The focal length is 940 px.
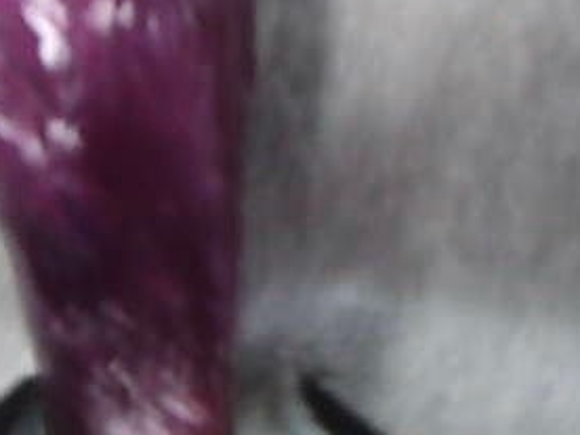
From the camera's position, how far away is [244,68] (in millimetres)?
104

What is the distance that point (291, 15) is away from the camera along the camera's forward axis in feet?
0.40

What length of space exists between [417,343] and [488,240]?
0.02 metres

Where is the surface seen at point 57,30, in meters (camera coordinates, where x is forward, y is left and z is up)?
(0.089, 0.022, 0.018)

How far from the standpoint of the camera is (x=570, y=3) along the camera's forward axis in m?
0.12

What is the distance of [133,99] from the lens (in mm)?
92

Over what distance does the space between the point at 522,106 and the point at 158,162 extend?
0.167 feet

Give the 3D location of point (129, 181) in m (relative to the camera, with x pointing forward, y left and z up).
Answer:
(0.095, 0.016, 0.004)

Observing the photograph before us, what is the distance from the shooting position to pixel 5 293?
0.436ft

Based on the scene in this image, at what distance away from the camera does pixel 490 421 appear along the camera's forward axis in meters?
0.13

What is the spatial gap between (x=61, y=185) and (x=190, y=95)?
0.63 inches

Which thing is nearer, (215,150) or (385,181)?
(215,150)

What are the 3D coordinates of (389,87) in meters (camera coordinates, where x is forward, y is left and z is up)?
(0.123, -0.013, 0.017)

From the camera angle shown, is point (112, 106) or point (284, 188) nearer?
point (112, 106)

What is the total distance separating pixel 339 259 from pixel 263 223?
0.037 feet

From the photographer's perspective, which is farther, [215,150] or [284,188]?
[284,188]

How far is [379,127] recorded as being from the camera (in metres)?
0.12

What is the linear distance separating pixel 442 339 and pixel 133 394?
46 mm

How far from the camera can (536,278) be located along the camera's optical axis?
0.13 m

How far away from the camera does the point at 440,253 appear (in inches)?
5.01

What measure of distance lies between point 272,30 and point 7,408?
58mm
